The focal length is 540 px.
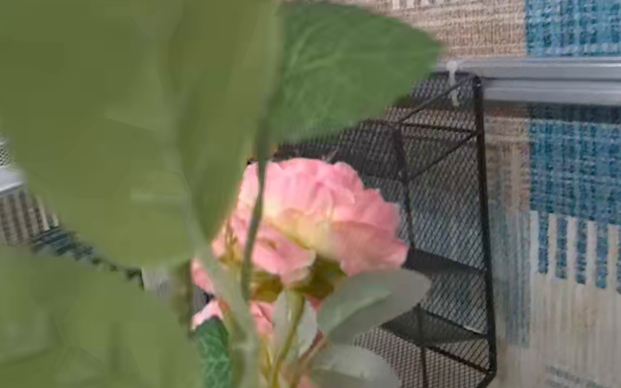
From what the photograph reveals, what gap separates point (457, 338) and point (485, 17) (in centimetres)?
31.2

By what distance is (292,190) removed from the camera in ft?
0.645

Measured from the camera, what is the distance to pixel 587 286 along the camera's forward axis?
593 mm

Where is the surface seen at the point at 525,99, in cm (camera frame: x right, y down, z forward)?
(16.6, -7.5, 51.0)

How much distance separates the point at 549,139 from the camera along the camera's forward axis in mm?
564

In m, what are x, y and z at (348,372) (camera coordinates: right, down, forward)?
(0.010, 0.056, 0.199)

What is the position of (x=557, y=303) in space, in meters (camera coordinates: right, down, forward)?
(0.221, 0.095, 0.615)

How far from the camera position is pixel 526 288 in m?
0.629

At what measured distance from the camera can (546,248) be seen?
0.603 m

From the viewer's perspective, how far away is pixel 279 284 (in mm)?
190

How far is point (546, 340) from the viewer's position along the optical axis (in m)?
0.633

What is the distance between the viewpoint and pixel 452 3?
56.0cm

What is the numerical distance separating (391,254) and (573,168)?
40.8 cm

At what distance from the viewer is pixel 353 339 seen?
0.201 m
